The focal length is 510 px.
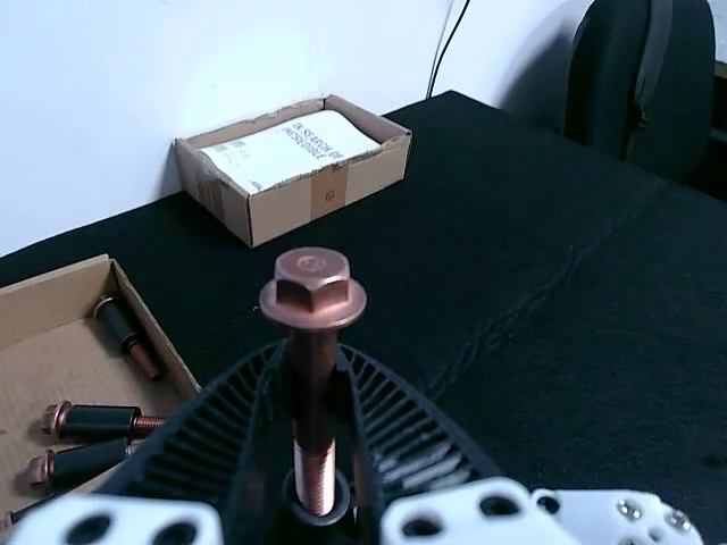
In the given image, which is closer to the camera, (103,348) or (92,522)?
(92,522)

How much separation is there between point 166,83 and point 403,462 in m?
0.422

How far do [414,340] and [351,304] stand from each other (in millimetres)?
272

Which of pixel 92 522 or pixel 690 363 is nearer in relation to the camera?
pixel 92 522

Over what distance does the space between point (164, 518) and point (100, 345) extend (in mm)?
318

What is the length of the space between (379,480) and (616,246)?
450 mm

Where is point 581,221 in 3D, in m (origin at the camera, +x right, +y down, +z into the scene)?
(0.208, -0.050, 0.490)

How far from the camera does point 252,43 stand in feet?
1.548

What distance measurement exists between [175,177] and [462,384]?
31.7cm

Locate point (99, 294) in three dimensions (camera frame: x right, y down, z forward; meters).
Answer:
(-0.189, 0.014, 0.372)

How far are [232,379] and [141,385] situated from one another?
9.82 inches

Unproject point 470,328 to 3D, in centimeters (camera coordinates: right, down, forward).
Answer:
(8.1, 4.0, 38.2)

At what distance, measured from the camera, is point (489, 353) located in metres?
0.372

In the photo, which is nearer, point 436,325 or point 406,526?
point 406,526

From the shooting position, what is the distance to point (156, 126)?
433mm

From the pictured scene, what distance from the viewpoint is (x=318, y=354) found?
0.356 feet

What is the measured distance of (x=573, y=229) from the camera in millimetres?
479

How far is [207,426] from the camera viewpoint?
9.4 cm

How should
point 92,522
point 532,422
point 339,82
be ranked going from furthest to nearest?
1. point 339,82
2. point 532,422
3. point 92,522

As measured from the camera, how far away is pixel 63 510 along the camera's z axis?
7.0 centimetres

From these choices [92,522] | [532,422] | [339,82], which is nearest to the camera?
[92,522]

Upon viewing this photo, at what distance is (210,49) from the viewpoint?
1.449ft

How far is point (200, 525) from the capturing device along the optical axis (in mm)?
71
